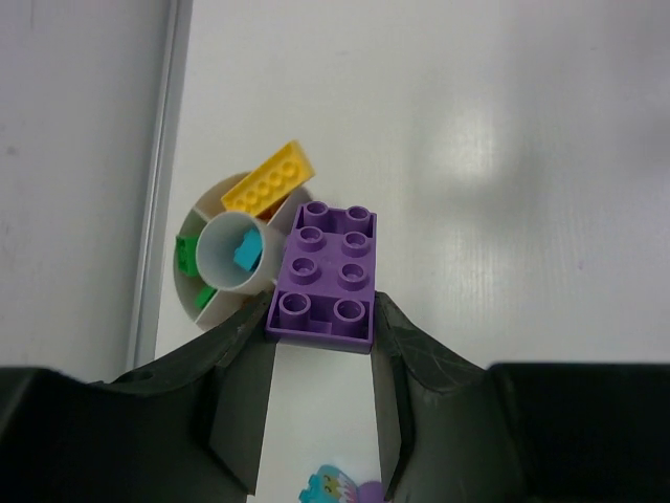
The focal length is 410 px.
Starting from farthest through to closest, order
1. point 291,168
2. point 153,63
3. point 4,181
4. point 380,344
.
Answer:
point 153,63
point 4,181
point 291,168
point 380,344

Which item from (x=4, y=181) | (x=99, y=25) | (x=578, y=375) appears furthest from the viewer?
(x=99, y=25)

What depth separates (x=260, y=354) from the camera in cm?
11.6

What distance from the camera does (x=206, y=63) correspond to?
513 mm

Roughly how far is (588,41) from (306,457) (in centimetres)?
46.8

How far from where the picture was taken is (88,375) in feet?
1.53

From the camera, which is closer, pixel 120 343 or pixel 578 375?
pixel 578 375

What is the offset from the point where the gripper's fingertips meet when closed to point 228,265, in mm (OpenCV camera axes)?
(-85, -9, 192)

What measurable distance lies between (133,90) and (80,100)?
8.3 cm

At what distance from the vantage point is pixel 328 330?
5.07 inches

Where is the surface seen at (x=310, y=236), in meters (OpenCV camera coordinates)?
(-0.010, -0.008, 0.151)

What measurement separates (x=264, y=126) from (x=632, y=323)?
40.6 cm

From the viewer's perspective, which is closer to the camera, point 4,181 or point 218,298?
point 218,298

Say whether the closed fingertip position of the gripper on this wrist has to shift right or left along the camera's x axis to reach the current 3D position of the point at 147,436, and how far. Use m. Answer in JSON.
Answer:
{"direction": "left", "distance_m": 0.019}

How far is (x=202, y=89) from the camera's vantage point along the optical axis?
0.51 m

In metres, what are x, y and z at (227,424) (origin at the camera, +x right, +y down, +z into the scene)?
(-0.023, 0.035, 0.084)

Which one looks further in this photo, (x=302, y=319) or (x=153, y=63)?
(x=153, y=63)

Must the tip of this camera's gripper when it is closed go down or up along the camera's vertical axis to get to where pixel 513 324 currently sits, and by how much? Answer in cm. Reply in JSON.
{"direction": "down", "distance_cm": 4.2}

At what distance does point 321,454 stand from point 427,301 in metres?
0.17

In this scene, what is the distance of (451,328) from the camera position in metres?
0.37

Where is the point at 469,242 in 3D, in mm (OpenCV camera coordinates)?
(121, -13, 374)

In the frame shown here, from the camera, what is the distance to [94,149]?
0.48m

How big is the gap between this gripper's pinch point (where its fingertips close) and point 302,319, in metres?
0.03

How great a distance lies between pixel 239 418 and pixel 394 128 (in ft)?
1.23

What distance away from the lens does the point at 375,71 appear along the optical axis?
17.14 inches

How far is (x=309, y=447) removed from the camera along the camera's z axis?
38.9 cm

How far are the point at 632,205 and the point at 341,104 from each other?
29.0 centimetres
